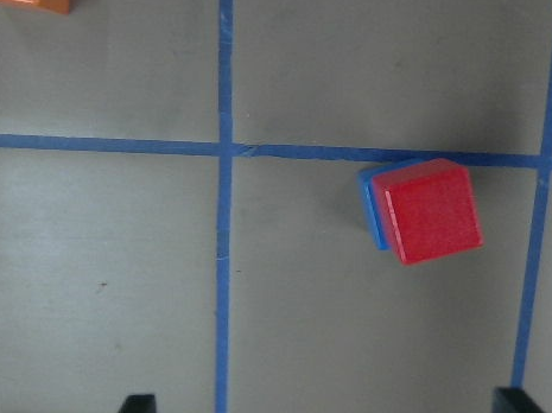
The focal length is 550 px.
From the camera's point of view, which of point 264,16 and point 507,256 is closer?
point 264,16

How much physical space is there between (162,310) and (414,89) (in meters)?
0.26

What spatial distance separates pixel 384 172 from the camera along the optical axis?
1.206 ft

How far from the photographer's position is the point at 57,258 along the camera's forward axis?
0.43 m

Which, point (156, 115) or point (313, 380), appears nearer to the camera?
point (156, 115)

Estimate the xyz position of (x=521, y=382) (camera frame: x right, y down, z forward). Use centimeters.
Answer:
(20.0, 14.3, 44.4)

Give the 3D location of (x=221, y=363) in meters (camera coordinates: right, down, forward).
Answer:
(-0.044, 0.128, 0.448)

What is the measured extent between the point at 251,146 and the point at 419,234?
5.85 inches

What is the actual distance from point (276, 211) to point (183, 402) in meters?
0.18

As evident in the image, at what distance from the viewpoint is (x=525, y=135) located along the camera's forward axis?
1.322 ft

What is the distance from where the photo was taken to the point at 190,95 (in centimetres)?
40.4

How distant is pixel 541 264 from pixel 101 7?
382 millimetres

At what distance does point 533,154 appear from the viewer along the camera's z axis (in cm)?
40.6

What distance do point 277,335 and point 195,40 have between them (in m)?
0.23

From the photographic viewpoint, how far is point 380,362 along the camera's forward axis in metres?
0.44

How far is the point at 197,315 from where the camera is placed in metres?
0.44

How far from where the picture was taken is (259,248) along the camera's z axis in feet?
1.40

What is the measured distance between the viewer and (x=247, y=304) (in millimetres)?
436

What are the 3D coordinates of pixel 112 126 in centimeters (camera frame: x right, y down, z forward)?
(-12.2, -6.0, 41.1)

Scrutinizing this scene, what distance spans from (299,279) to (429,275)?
101mm
